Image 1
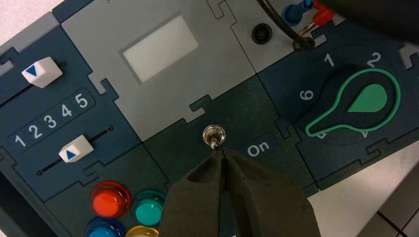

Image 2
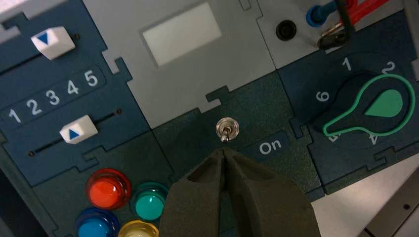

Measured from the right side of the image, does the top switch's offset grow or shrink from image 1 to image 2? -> grow
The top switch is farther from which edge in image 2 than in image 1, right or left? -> right
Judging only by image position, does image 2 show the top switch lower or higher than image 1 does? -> higher
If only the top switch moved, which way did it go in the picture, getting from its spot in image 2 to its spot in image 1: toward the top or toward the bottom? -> toward the bottom
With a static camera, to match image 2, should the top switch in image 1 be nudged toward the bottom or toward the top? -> toward the top
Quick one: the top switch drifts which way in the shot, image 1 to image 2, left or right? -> left
